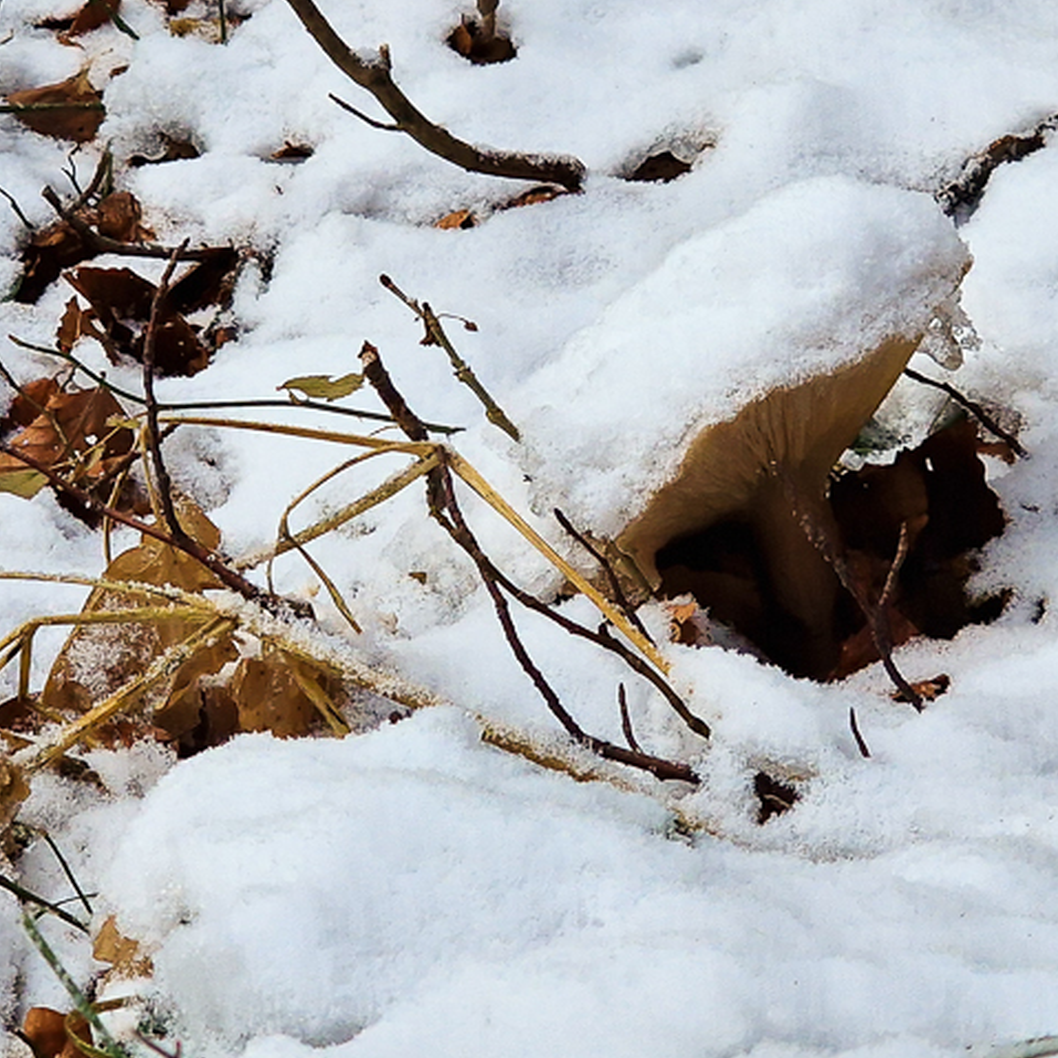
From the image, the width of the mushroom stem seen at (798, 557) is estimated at 20 mm.
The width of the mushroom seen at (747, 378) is 139 mm.
